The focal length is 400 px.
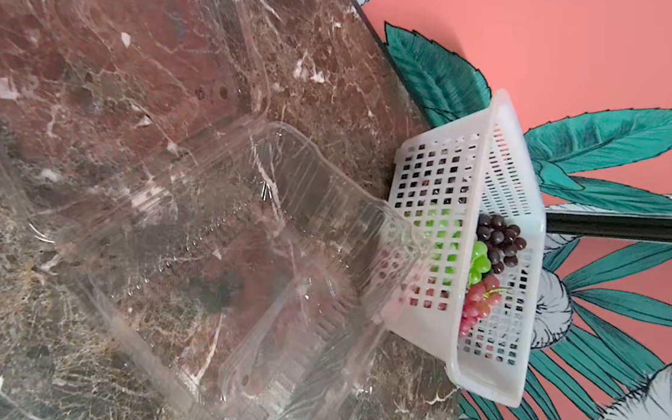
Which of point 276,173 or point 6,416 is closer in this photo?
point 6,416

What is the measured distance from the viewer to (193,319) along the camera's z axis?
0.251 meters

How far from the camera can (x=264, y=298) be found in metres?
0.310

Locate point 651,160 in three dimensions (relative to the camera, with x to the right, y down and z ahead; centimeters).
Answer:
(41.0, -6.0, 65.1)

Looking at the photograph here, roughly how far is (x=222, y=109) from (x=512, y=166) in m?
0.401

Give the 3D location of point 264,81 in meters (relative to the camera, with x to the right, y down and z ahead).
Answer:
(-0.055, -0.089, 0.299)

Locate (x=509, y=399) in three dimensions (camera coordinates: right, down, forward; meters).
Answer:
(0.209, 0.225, 0.562)

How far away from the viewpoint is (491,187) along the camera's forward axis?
0.592m

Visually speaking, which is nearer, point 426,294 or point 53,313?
point 53,313

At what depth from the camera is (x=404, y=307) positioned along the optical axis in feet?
1.321

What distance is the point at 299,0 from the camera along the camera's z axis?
12.95 inches

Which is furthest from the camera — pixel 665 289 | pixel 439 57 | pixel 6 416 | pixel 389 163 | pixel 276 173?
pixel 665 289

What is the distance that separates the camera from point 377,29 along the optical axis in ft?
1.597

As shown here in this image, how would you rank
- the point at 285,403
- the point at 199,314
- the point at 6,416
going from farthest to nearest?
the point at 285,403 → the point at 199,314 → the point at 6,416

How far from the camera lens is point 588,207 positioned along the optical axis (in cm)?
81.5

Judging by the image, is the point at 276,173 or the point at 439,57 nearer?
the point at 276,173

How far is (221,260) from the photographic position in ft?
0.885

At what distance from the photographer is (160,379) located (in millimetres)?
230

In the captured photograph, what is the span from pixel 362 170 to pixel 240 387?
235mm

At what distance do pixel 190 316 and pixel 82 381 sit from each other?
0.074 m

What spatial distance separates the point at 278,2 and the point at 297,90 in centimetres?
6.2

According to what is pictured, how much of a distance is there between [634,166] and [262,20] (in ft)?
1.978

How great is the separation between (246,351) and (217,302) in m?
0.051
